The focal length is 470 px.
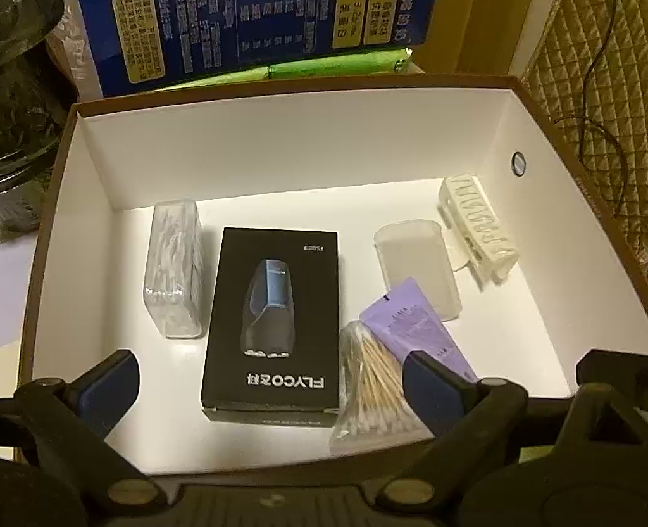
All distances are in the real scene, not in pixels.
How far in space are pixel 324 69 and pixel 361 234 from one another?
138mm

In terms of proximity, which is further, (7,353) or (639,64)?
(639,64)

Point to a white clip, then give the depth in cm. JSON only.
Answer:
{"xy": [478, 226], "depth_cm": 34.4}

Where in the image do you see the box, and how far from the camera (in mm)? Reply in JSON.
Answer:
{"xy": [503, 144], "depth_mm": 375}

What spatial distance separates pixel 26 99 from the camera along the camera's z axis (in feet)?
0.882

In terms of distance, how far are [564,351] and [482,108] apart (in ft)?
0.660

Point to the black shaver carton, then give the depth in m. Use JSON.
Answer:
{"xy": [275, 327], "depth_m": 0.279}

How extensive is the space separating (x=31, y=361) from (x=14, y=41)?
0.622 feet

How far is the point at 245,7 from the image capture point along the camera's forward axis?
0.297m

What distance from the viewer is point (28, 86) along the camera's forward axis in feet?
0.880

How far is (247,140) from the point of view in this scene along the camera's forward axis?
339mm

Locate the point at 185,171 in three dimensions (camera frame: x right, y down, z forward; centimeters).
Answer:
(-10.8, -7.1, 35.3)

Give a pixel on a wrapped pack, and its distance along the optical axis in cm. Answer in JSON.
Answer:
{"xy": [174, 277], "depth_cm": 28.2}

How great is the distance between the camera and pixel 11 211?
1.019 feet

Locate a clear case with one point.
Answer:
[417, 270]

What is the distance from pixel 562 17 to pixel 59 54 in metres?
0.790

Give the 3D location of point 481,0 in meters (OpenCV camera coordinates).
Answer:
(0.288, -0.452, 0.706)

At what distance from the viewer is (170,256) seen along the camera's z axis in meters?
0.292

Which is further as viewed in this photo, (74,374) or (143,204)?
(143,204)

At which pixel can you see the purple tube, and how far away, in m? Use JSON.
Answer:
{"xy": [421, 334], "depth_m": 0.299}

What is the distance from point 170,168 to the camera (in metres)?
0.348

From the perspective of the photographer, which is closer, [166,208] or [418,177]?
[166,208]

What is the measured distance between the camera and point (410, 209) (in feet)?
1.323
